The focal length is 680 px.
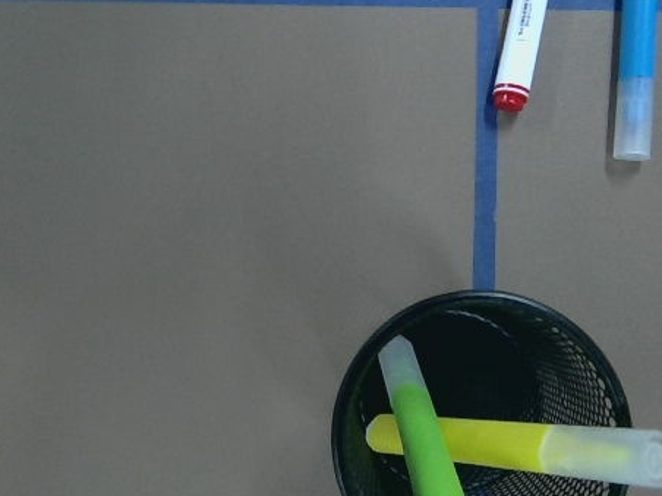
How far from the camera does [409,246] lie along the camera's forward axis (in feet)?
0.998

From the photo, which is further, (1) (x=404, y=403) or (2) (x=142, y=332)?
(2) (x=142, y=332)

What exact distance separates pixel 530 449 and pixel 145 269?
0.185 meters

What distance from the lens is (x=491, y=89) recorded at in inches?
12.17

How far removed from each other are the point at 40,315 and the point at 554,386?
0.225m

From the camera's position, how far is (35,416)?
30.6cm

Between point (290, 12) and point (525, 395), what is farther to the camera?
point (290, 12)

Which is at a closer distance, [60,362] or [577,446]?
[577,446]

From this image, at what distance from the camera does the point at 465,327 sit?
0.294m

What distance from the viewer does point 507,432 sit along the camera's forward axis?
22.3 centimetres

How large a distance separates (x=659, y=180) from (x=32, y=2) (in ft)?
0.997

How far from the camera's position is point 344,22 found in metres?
0.316

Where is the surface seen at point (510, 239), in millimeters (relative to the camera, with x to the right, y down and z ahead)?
(81, -4, 302)

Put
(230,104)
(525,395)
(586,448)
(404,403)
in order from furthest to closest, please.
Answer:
1. (230,104)
2. (525,395)
3. (404,403)
4. (586,448)

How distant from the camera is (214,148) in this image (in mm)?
313

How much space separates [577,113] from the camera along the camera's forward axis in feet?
1.003

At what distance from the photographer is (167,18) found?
12.64 inches

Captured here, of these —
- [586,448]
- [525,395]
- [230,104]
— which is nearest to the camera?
[586,448]

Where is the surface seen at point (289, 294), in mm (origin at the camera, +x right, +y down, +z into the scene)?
(-19, 21, 305)

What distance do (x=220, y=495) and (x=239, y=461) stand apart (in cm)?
1.7

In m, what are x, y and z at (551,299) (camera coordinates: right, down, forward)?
(0.099, 0.023, 0.298)

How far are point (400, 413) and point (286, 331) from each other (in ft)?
0.267

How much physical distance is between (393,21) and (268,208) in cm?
10.5
